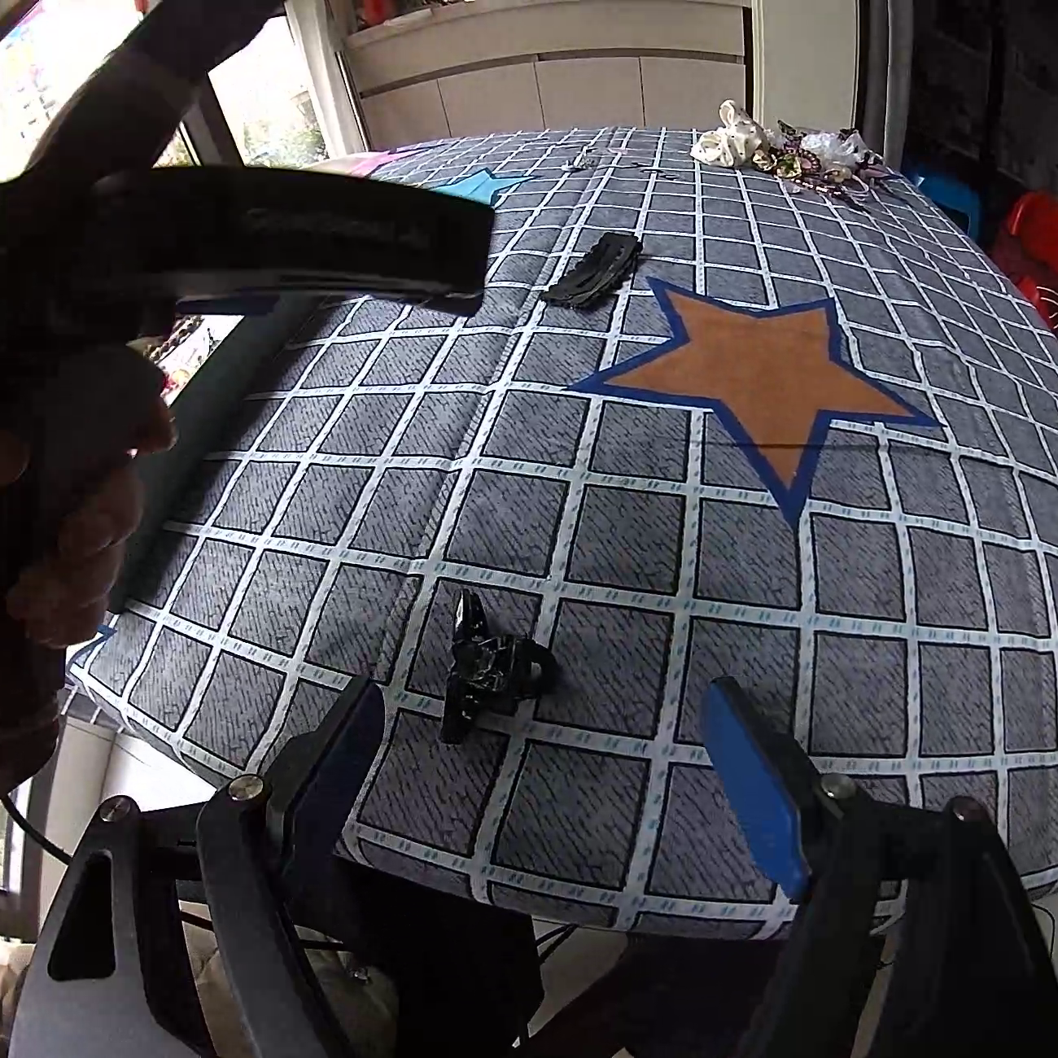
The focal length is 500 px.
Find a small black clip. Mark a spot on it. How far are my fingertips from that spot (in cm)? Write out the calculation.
Where the fingertips would meet: pixel (544, 693), depth ≈ 12.9 cm
Small black clip: pixel (496, 670), depth ≈ 12.5 cm
Ahead = object depth - fingertip depth = 12.5 - 12.9 = -0.4 cm
Right of the fingertips ≈ -1.2 cm
Down from the fingertips ≈ -0.7 cm
Total distance = √(ahead² + right² + down²) = √((-0.4)² + (-1.2)² + (-0.7)²) = 1.4 cm
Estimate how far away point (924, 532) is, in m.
0.140
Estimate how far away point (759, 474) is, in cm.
16.2
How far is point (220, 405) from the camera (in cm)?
21.8
